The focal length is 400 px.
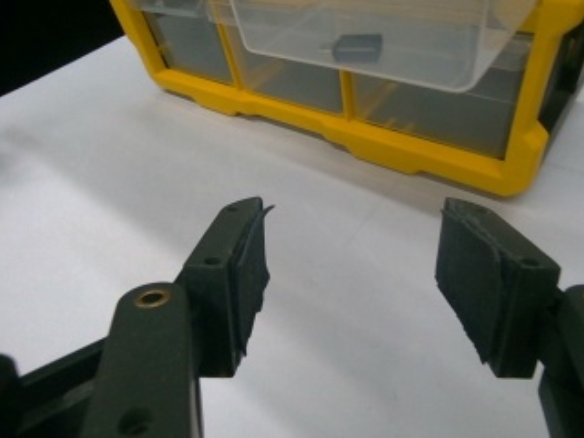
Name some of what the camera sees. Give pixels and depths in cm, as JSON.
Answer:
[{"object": "pulled-out drawer", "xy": [373, 35], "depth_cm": 15.4}]

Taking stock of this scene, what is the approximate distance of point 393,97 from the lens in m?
0.267

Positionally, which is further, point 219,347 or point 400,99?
point 400,99

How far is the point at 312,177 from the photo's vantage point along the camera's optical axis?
0.308 meters

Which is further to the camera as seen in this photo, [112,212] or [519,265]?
[112,212]

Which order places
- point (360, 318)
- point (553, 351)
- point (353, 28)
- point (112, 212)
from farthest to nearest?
point (112, 212) → point (360, 318) → point (353, 28) → point (553, 351)

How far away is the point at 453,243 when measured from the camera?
0.097 meters

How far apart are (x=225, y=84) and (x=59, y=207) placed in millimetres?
180

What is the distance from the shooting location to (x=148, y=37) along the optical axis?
41.2 centimetres

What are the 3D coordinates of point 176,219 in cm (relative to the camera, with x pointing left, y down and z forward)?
(8.6, 0.1, 30.5)

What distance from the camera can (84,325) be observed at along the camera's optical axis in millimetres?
252

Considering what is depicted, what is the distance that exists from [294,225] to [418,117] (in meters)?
0.112

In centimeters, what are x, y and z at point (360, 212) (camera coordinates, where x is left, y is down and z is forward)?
(-4.8, -0.4, 27.4)

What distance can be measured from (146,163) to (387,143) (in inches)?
8.41

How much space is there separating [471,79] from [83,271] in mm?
270

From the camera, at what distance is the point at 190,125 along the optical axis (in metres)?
0.395

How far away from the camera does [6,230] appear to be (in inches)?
13.07

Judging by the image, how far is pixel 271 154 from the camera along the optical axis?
33.9 centimetres
